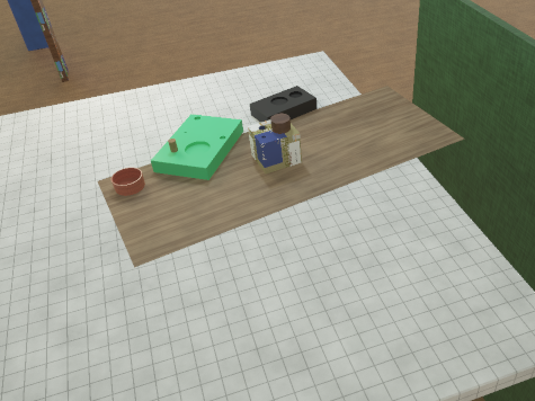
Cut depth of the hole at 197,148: 0.7 centimeters
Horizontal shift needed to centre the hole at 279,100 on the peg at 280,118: 17.1 centimeters
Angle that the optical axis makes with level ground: 39 degrees
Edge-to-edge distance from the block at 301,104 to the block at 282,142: 7.2 centimeters
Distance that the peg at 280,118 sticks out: 2.1 centimeters
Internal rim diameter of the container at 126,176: 5.1 centimeters
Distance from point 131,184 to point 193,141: 15.2 centimeters
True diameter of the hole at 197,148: 4.8 centimeters
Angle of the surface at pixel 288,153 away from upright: 0 degrees
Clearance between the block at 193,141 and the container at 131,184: 2.6 centimeters
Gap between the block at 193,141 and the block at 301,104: 4.4 centimeters
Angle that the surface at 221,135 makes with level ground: 2 degrees
